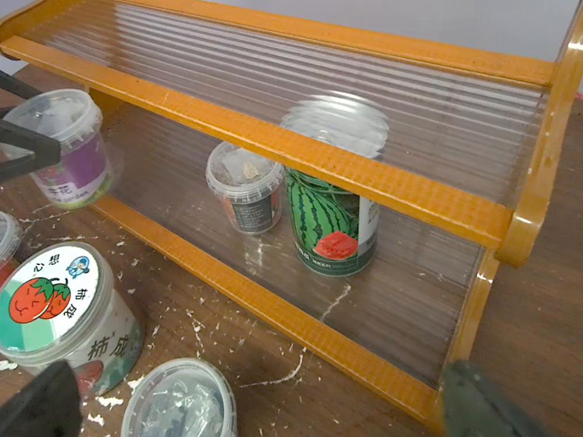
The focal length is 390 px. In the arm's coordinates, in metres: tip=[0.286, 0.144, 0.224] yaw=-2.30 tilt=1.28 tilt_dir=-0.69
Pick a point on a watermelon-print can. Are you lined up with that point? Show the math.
Watermelon-print can: at (335, 219)
Spot straight below the gripper: below the picture
Gap right in the picture ≈ 0.040 m
Gap up in the picture ≈ 0.142 m
Picture right, in the arm's axes = (cos(yaw), sin(yaw)) = (cos(-2.30), sin(-2.30)) = (-0.666, -0.746)
Picture up, in the arm's axes = (-sin(yaw), cos(yaw)) = (0.746, -0.666)
Move = gap right × picture right + gap up × picture up = 0.040 × (-0.666, -0.746) + 0.142 × (0.746, -0.666) = (0.079, -0.124) m
Target = tip + move = (0.286, 0.144) + (0.079, -0.124) = (0.365, 0.020) m
Distance to move = √(0.079² + (-0.124)²) = 0.147 m
Lined up (within 0.02 m)? 0.147 ≥ 0.02, so no
